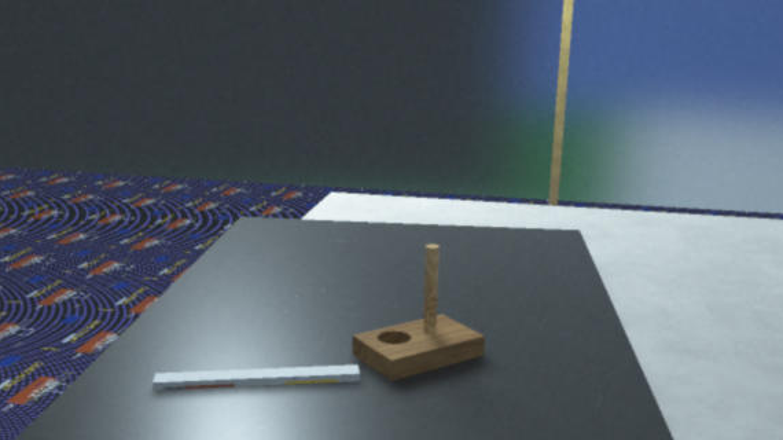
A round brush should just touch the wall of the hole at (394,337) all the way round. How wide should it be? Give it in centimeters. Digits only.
2.2
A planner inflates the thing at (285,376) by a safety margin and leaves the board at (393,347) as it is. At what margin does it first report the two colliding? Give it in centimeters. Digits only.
1.1
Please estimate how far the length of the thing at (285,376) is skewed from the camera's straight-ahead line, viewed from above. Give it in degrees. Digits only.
82
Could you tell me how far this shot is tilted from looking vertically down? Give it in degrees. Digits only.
75
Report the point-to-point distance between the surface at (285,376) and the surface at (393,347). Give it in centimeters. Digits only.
7.1
